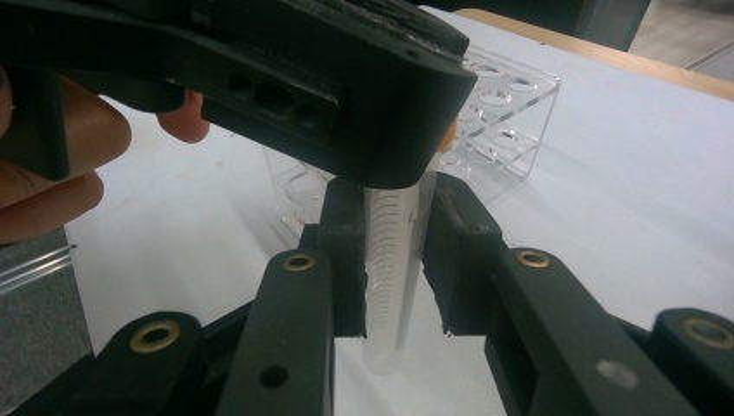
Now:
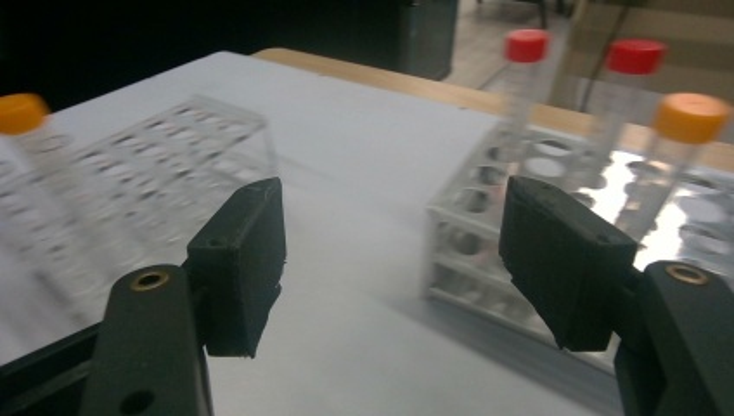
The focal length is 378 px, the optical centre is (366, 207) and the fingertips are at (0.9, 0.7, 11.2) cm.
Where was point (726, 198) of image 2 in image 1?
out of view
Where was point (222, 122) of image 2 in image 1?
[503, 77]
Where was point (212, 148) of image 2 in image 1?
[502, 106]
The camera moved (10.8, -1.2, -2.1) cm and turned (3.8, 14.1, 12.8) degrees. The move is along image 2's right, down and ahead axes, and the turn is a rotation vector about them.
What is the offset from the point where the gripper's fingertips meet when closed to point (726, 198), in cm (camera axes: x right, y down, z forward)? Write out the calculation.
Same point in image 1: out of view, so can't triangulate
Estimated depth ≈ 18.1 cm
Right of the camera ≈ 17.4 cm
Down from the camera ≈ -0.4 cm
From the fingertips = (right, down, depth) - fingertips = (17.4, -0.4, 18.1) - (0.9, 0.7, 11.2) = (16.5, -1.1, 6.9) cm
Would the fingertips close on that exact spot? no
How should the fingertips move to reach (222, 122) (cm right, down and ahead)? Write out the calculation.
Same point in image 1: (503, 77)
Lens distortion: small
Corrected for the turn = (503, 77) rotated by (-3.8, -14.1, -12.8) degrees = (377, 94)
Disparity in x = 377 - 222 = 155 px
Pixels from centre = 377 - 366 = 11 px
Depth = (focal length × move right - pixels from centre × move ahead) / disparity = (378 × 10.8 - 11 × (-2.1)) / 155 = (4082.4 - (-23.1)) / 155 = 4105.5 / 155 = 26.5 cm
Right of the camera = (x - centre x) × depth / focal length = (222 - 366) × 26.5 / 378 = -10.1 cm
Down from the camera = (y - centre y) × depth / focal length = (122 - 207) × 26.5 / 378 = -6.0 cm
From the fingertips = (right, down, depth) - fingertips = (-10.1, -6.0, 26.5) - (0.9, 0.7, 11.2) = (-11.0, -6.7, 15.3) cm
Would the fingertips close on that exact spot? no
